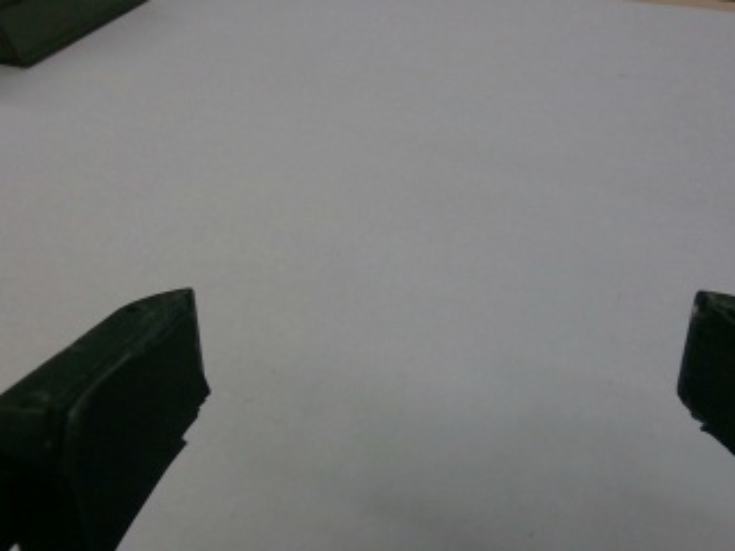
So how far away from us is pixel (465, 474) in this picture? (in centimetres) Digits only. 14
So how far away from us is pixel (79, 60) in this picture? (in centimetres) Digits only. 35
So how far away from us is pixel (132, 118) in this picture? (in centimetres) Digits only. 29
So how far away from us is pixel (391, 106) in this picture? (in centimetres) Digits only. 28
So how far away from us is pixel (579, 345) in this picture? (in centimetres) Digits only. 16
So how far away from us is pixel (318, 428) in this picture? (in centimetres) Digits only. 15
